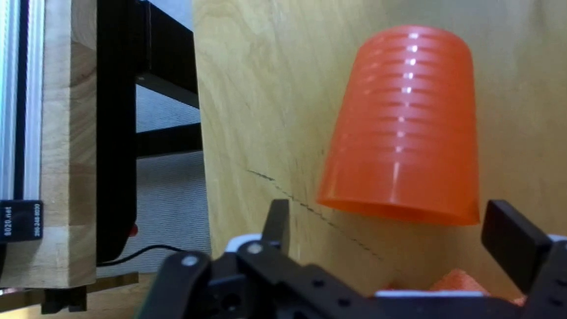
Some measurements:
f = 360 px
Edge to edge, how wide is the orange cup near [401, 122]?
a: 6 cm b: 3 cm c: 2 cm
a
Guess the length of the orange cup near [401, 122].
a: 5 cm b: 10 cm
b
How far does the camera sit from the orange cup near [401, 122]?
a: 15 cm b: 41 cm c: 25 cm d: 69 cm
a
